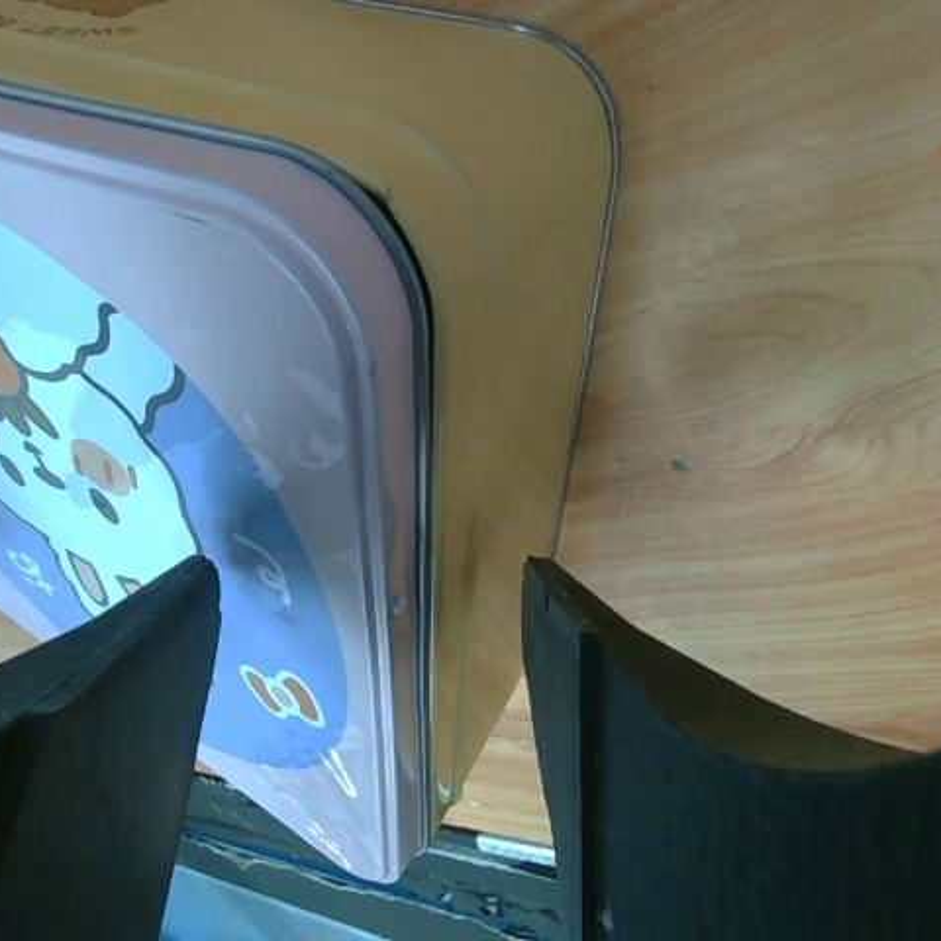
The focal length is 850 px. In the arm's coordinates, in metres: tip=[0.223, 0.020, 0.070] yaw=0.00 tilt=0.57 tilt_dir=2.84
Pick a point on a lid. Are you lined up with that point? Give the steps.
Lid: pixel (83, 293)
Where the gripper would land: (369, 576)
Error right in the picture ≈ -0.039 m
Error up in the picture ≈ 0.051 m
Picture right, in the arm's axes = (cos(yaw), sin(yaw)) = (cos(0.00), sin(0.00)) = (1.000, 0.000)
Picture up, in the arm's axes = (-sin(yaw), cos(yaw)) = (0.000, 1.000)
Move = error right × picture right + error up × picture up = -0.039 × (1.000, 0.000) + 0.051 × (0.000, 1.000) = (-0.039, 0.051) m
Goal = tip + move = (0.223, 0.020) + (-0.039, 0.051) = (0.184, 0.071) m
Length of the move = √((-0.039)² + 0.051²) = 0.064 m
Lined up (within 0.02 m)? 0.064 ≥ 0.02, so no
